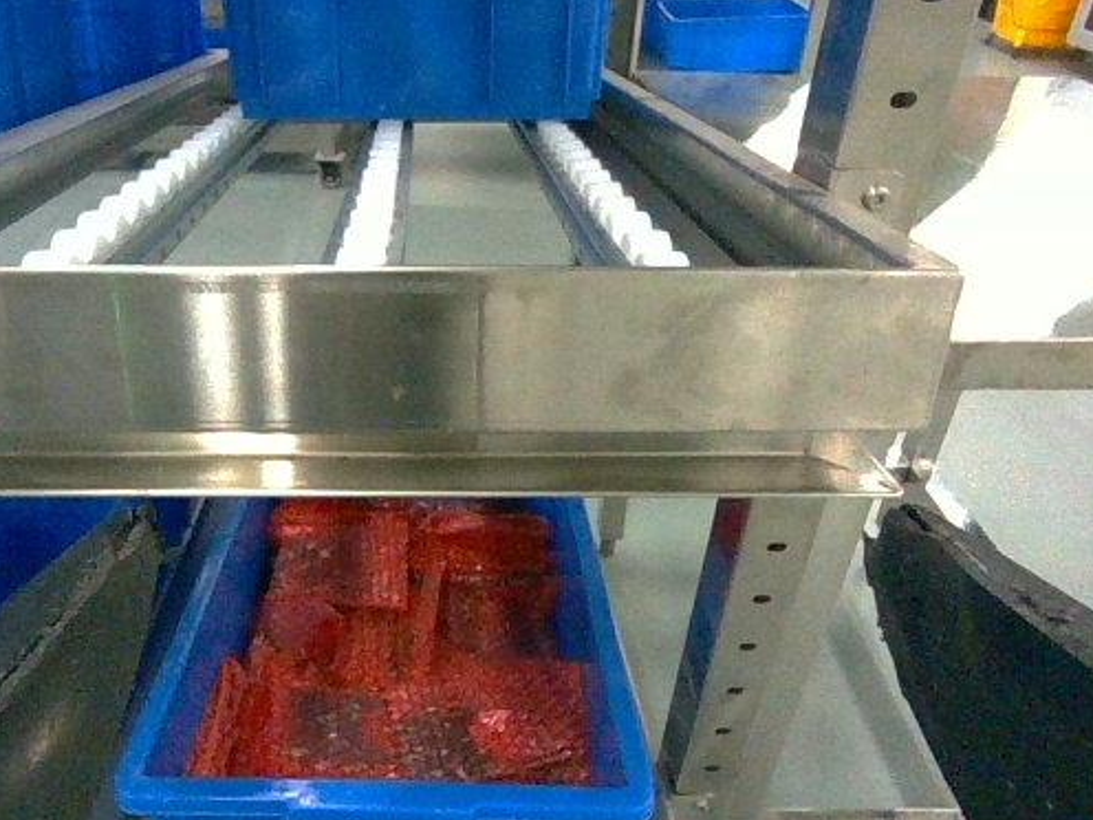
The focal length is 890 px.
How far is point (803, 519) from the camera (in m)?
0.555
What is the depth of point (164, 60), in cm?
99.6
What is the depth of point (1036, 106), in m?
0.966
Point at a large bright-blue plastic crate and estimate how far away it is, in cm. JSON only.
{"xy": [362, 14], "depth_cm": 75.3}
